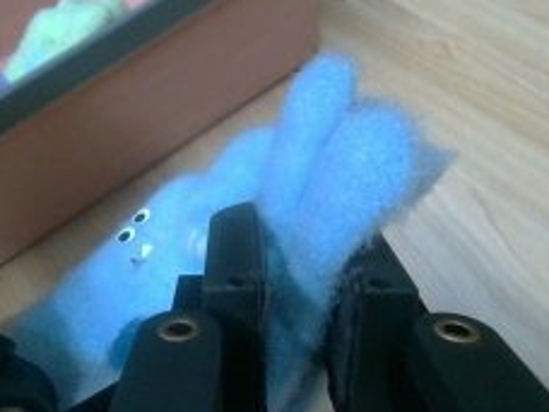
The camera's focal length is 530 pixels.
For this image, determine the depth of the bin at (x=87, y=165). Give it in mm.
It's 254 millimeters away.
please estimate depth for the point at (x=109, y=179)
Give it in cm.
I'd estimate 27.0 centimeters.
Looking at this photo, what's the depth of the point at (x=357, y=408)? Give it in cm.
Roughly 8.1 centimeters from the viewpoint.
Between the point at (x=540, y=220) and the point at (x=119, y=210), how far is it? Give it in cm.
Roughly 19.9 centimeters.
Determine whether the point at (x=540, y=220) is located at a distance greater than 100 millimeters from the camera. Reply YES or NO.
YES
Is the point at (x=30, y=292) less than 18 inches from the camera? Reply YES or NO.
YES
